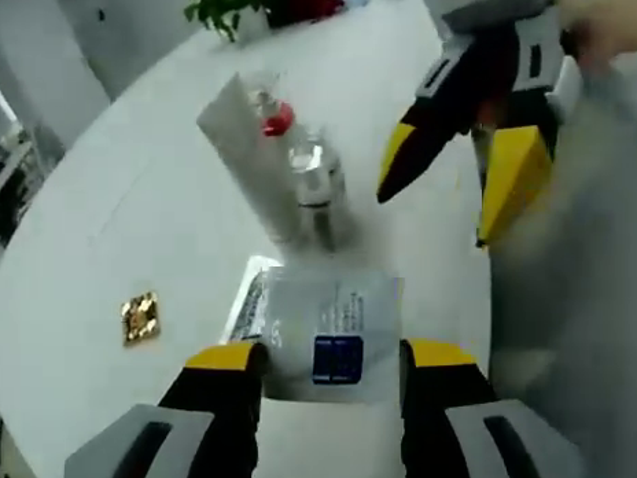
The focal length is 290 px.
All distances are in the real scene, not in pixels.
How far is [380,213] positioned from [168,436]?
0.299 meters

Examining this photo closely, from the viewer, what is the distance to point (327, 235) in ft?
0.910

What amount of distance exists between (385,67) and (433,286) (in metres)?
0.462

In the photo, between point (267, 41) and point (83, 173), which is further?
point (267, 41)

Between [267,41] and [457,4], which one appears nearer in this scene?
[457,4]

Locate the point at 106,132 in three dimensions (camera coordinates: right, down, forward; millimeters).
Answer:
(-661, -312, 683)

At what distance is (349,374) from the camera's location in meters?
0.117

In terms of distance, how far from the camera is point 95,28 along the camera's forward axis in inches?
71.82

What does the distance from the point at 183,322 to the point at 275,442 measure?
0.166m

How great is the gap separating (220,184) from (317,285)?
1.053 feet

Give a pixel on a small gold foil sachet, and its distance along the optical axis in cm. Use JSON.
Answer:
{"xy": [139, 317], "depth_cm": 30.8}

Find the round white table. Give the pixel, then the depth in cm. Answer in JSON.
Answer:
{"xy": [142, 198], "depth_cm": 43.7}

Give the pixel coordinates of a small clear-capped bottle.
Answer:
(313, 177)

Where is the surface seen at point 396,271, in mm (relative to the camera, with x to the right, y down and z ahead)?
(76, 33, 280)

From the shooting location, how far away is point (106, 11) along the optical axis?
66.42 inches

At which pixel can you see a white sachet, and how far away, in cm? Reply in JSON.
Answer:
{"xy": [330, 333], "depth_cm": 12.5}

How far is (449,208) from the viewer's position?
0.999ft

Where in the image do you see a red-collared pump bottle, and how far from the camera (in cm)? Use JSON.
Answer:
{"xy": [273, 118], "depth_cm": 23.5}

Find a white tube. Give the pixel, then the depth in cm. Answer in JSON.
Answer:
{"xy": [243, 150], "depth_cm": 19.6}

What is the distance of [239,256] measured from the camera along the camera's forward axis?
1.081 feet

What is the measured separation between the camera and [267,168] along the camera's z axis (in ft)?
0.736

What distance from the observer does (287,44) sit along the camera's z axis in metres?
0.699

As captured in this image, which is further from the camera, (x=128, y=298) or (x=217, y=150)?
(x=128, y=298)
